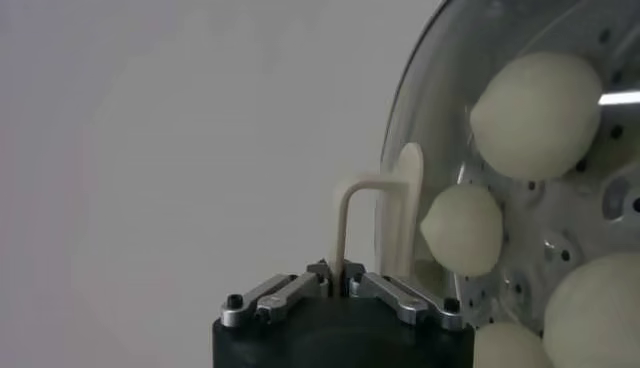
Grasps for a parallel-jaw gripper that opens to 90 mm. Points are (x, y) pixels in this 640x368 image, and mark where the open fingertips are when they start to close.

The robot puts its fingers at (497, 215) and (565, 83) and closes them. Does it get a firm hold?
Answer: No

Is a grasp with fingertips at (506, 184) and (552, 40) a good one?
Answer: Yes

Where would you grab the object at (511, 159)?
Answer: [[535, 47], [536, 189]]

